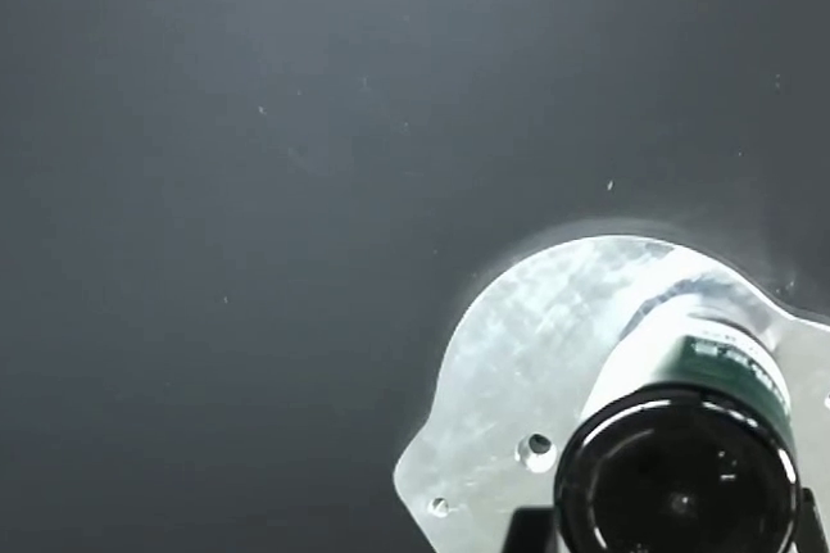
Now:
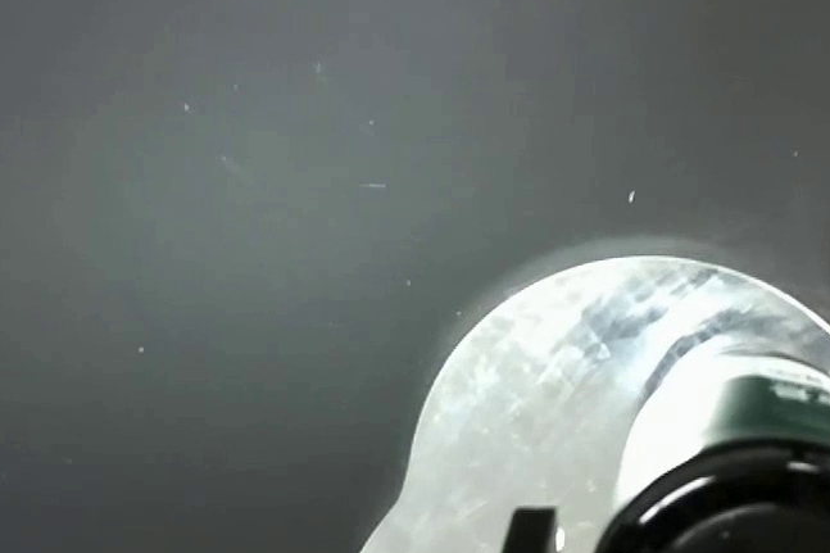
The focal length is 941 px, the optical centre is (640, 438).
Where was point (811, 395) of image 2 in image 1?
[720, 351]
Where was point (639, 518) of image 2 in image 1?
[586, 436]
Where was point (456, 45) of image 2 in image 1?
[472, 64]
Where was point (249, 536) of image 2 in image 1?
[309, 449]
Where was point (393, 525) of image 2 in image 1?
[423, 441]
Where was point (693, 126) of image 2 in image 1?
[658, 130]
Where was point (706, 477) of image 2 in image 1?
[632, 409]
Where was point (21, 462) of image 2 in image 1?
[130, 387]
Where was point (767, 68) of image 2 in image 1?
[717, 86]
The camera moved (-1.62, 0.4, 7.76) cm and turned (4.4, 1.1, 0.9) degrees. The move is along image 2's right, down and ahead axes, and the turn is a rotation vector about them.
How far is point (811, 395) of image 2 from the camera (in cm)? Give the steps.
Match in image 1: (720, 351)
Lens distortion: small
Corrected for the turn = (720, 351) rotated by (-4.4, -1.1, -0.9) degrees = (701, 422)
Shift in x = 701 - 811 = -110 px
Pixels from centre = 701 - 640 = 61 px
Depth = (focal length · move right - pixels from centre · move ahead) / shift = (941 · (-1.62) - 61 · 7.76) / (-110) = (-1524.42 - 473.36) / (-110) = -1997.78 / (-110) = 18.2 cm
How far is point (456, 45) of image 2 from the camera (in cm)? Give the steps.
Match in image 1: (472, 64)
Lens distortion: small
Corrected for the turn = (472, 64) rotated by (-4.4, -1.1, -0.9) degrees = (453, 147)
Shift in y = 147 - 45 = 102 px
Pixels from centre = 147 - 438 = -291 px
Depth = (focal length · move down - pixels from centre · move ahead) / shift = (941 · 0.4 - (-291) · 7.76) / 102 = (376.4 - (-2258.16)) / 102 = 2634.56 / 102 = 25.8 cm
